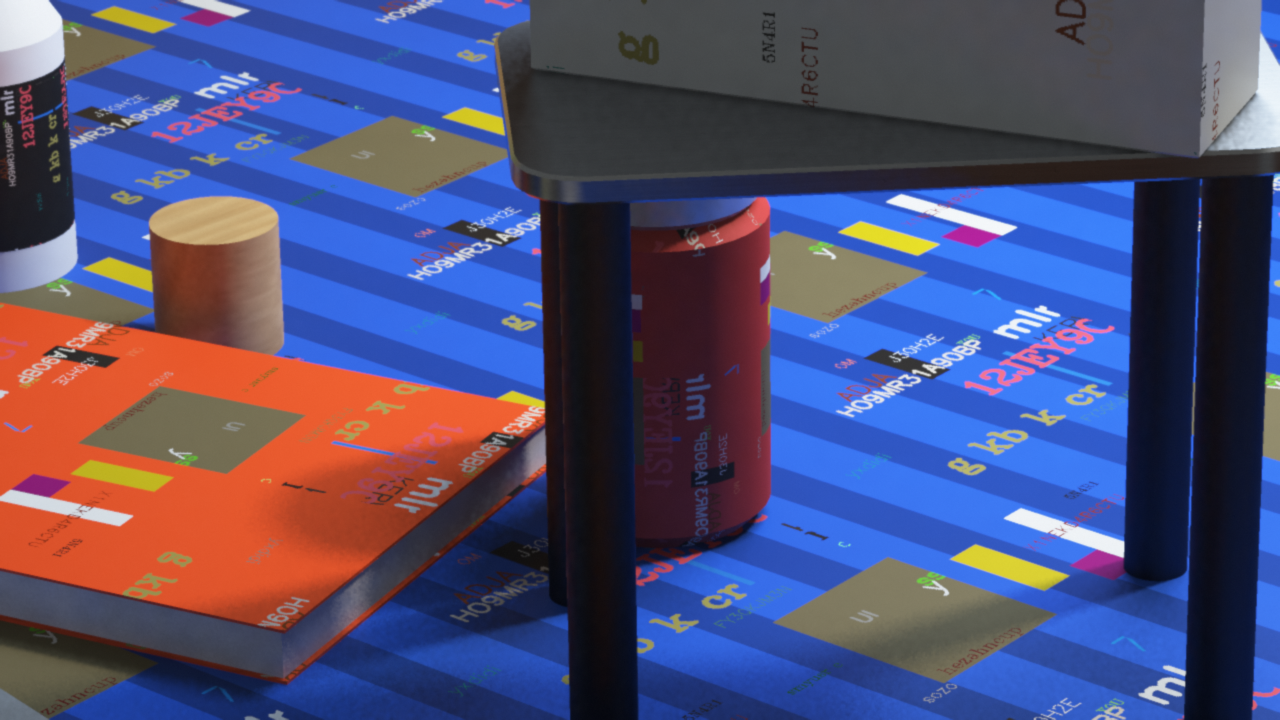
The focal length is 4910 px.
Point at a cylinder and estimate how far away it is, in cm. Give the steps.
Location: (218, 273)
Edges: (152, 280), (280, 274)
Apparent size = √((280 - 152)² + (280 - 274)²) = 128 px
Real size ≈ 4.2 cm
Depth = focal length · real size / apparent size = 4910 · 4.2 / 128 = 161.1 cm
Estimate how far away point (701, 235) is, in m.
1.455
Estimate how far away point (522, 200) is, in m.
1.761
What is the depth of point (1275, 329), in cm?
164.4
